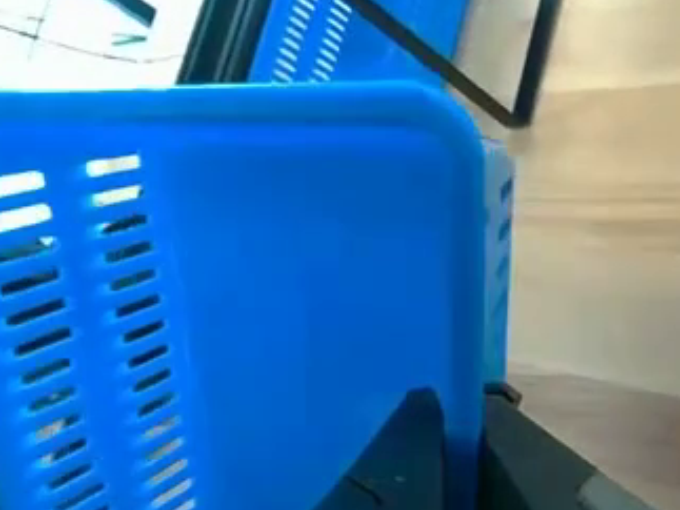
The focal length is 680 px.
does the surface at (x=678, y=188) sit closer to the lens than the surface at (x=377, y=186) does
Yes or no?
no

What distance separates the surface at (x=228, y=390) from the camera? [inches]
7.1

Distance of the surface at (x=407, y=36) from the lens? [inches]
12.0

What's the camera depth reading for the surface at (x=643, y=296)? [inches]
11.0

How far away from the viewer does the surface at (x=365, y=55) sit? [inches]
17.2

